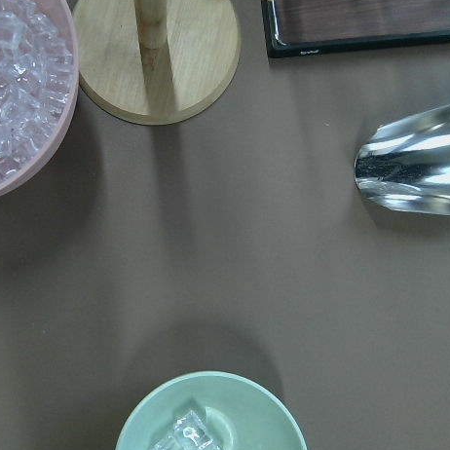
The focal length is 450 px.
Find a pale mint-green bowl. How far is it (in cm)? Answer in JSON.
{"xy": [237, 405], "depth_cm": 35.5}
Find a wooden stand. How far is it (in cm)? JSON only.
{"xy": [159, 56], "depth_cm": 38.4}
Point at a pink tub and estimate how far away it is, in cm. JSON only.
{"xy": [56, 142], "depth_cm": 31.2}
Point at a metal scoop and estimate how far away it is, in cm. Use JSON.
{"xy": [417, 157], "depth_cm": 36.0}
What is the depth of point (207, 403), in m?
0.362
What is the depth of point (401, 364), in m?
0.365
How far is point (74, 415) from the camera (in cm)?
36.3
